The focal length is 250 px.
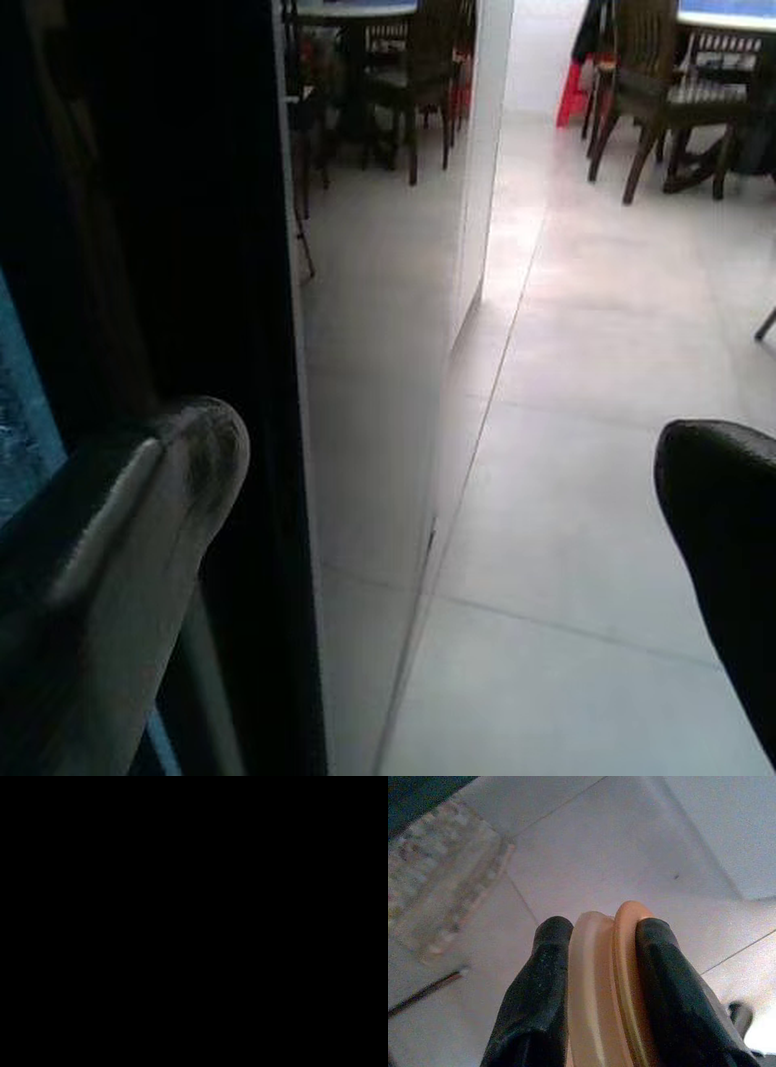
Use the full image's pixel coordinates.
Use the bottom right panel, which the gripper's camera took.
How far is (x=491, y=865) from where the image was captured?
68.0cm

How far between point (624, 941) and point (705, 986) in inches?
1.06

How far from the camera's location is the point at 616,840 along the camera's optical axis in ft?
2.182

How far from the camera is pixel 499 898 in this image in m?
0.685

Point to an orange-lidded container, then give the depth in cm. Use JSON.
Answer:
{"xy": [606, 989], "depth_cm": 7.0}

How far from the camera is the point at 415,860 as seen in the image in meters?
0.692

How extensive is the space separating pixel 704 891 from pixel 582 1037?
66.9cm

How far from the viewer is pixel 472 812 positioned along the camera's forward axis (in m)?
0.680

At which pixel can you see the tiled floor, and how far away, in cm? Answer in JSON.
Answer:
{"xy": [588, 854], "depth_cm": 67.1}

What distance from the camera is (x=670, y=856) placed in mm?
653

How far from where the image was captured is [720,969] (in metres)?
0.638

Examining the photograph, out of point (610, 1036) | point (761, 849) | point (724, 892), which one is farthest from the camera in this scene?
point (724, 892)

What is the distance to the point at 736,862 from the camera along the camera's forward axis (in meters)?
0.580

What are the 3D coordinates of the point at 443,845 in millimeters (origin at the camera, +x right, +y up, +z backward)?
(-389, 210, -685)

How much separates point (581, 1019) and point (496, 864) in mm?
685

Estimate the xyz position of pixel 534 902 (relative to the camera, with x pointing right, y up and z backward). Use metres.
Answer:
(-0.135, 0.051, -0.683)

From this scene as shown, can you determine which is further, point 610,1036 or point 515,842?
point 515,842

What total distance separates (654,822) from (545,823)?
0.966 ft
